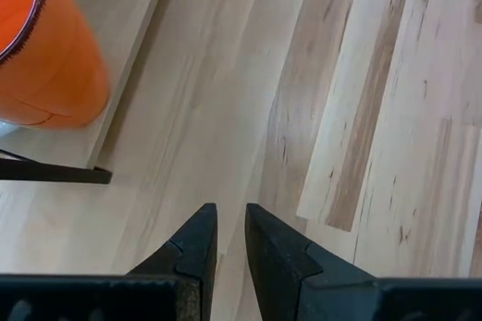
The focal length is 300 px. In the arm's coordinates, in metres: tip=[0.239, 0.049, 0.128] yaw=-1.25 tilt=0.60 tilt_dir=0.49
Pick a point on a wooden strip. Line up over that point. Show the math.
Wooden strip: pixel (350, 117)
Spot straight below the gripper: (240, 229)
Gap right in the image ≈ 0.094 m
Gap up in the image ≈ 0.091 m
Image right, in the arm's axes = (cos(yaw), sin(yaw)) = (cos(-1.25), sin(-1.25)) = (0.315, -0.949)
Image up, in the arm's axes = (-sin(yaw), cos(yaw)) = (0.949, 0.315)
Move = gap right × image right + gap up × image up = 0.094 × (0.315, -0.949) + 0.091 × (0.949, 0.315) = (0.116, -0.061) m
Target = tip + move = (0.239, 0.049) + (0.116, -0.061) = (0.355, -0.012) m
Length of the move = √(0.116² + (-0.061)²) = 0.131 m
Already lined up (within 0.02 m)? 0.131 ≥ 0.02, so no
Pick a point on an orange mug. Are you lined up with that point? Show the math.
Orange mug: pixel (6, 57)
Spot straight below the gripper: (240, 229)
Gap right in the image ≈ -0.093 m
Gap up in the image ≈ 0.066 m
Image right, in the arm's axes = (cos(yaw), sin(yaw)) = (cos(-1.25), sin(-1.25)) = (0.315, -0.949)
Image up, in the arm's axes = (-sin(yaw), cos(yaw)) = (0.949, 0.315)
Move = gap right × image right + gap up × image up = -0.093 × (0.315, -0.949) + 0.066 × (0.949, 0.315) = (0.033, 0.109) m
Target = tip + move = (0.239, 0.049) + (0.033, 0.109) = (0.272, 0.158) m
Length of the move = √(0.033² + 0.109²) = 0.114 m
Lined up (within 0.02 m)? 0.114 ≥ 0.02, so no
